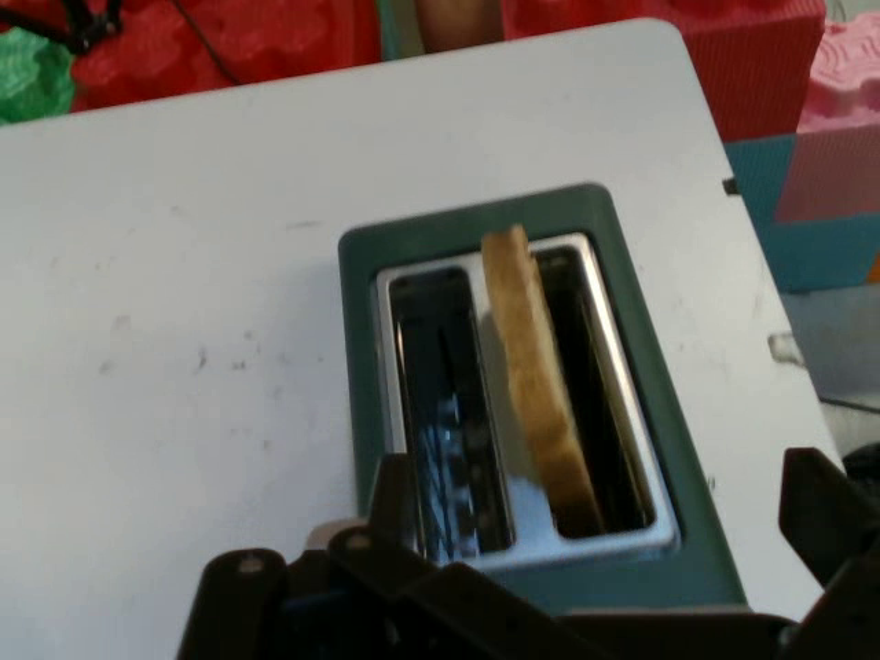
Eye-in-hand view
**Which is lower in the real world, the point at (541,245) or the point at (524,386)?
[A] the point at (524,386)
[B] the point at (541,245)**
[B]

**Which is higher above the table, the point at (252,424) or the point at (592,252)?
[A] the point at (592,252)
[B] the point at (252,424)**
[A]

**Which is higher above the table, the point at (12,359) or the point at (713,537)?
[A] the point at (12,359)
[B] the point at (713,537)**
[B]

